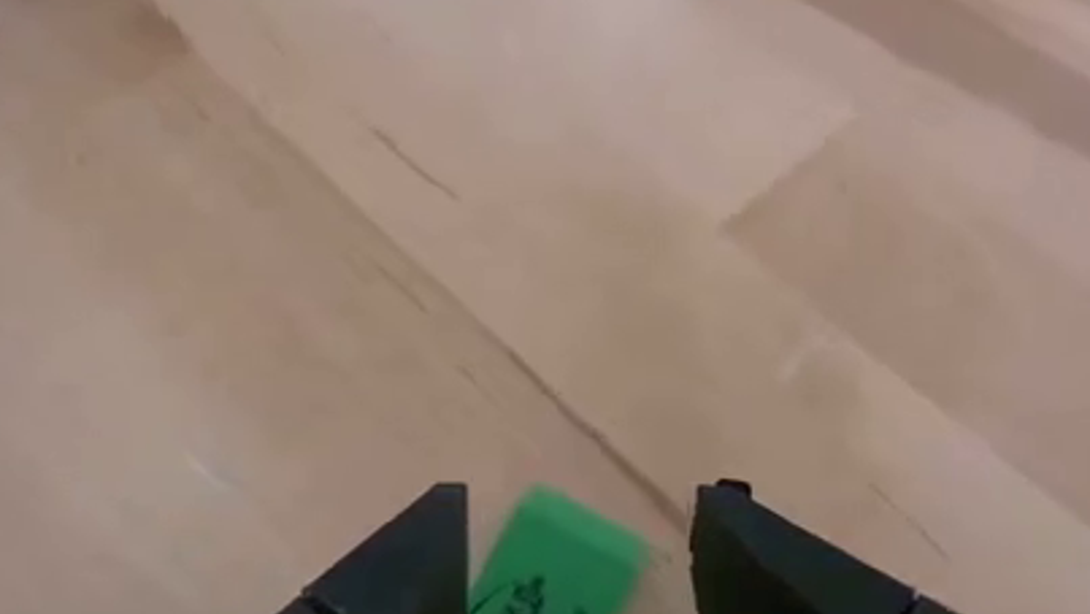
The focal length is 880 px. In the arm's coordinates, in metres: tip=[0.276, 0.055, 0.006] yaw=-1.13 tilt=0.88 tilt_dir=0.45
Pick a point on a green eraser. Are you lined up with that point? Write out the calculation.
Green eraser: pixel (553, 591)
Spot straight below the gripper: (580, 567)
Error right in the picture ≈ -0.004 m
Error up in the picture ≈ -0.004 m
Picture right, in the arm's axes = (cos(yaw), sin(yaw)) = (cos(-1.13), sin(-1.13)) = (0.427, -0.904)
Picture up, in the arm's axes = (-sin(yaw), cos(yaw)) = (0.904, 0.427)
Move = error right × picture right + error up × picture up = -0.004 × (0.427, -0.904) + (-0.004) × (0.904, 0.427) = (-0.005, 0.002) m
Goal = tip + move = (0.276, 0.055) + (-0.005, 0.002) = (0.271, 0.057) m
Distance to move = √((-0.005)² + 0.002²) = 0.005 m
Lined up (within 0.02 m)? 0.005 < 0.02, so yes
